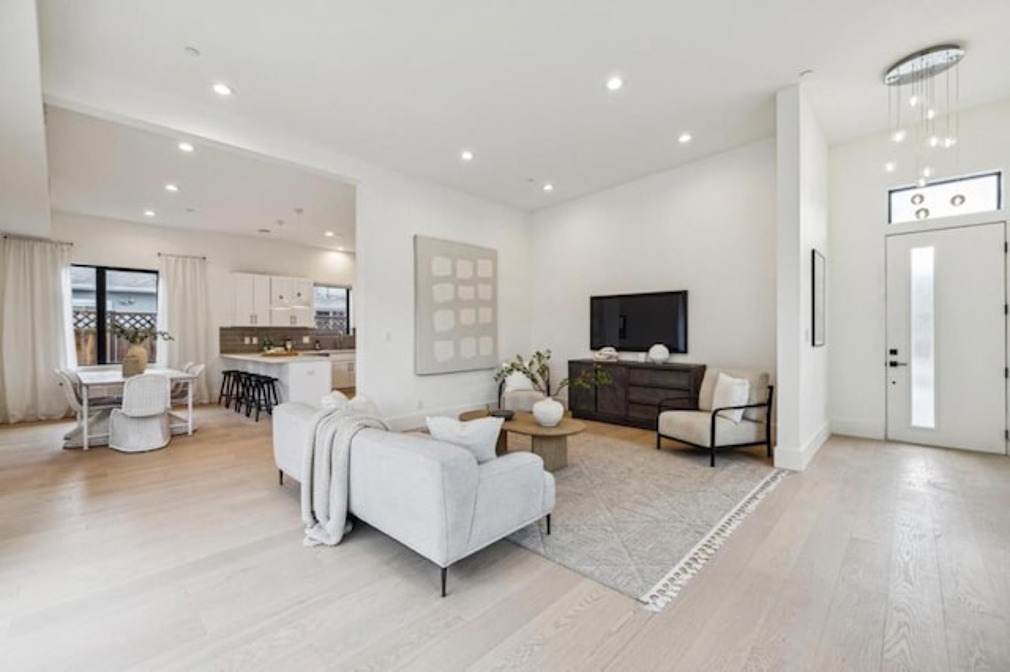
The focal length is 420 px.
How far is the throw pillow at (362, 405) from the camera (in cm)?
438.3
